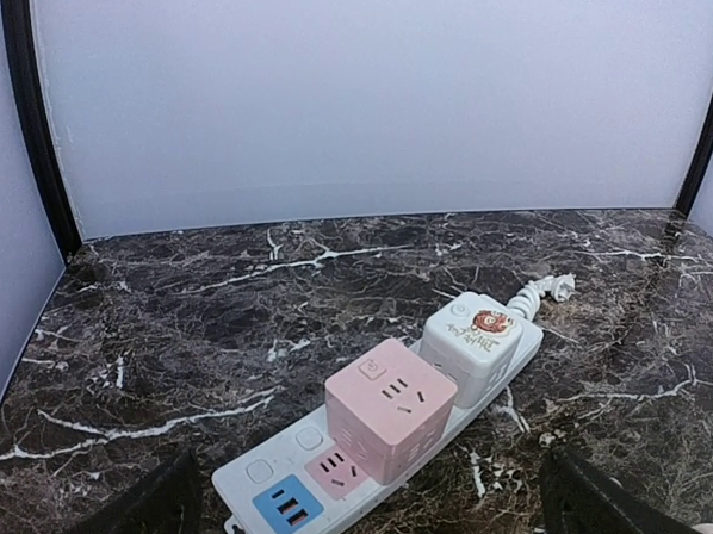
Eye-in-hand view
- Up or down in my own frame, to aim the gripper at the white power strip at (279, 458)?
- Down.
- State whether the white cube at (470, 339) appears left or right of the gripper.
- Right.
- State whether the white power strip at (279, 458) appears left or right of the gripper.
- Left.
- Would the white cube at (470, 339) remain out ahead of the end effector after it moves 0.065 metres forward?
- Yes.
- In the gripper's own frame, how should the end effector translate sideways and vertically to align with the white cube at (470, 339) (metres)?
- Right: 0.066 metres, down: 0.067 metres.
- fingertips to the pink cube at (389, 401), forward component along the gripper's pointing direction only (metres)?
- 0.110 metres.
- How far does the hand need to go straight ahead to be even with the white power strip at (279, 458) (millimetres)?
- 110 millimetres.
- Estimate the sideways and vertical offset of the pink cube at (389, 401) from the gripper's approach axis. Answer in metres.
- Right: 0.010 metres, down: 0.075 metres.
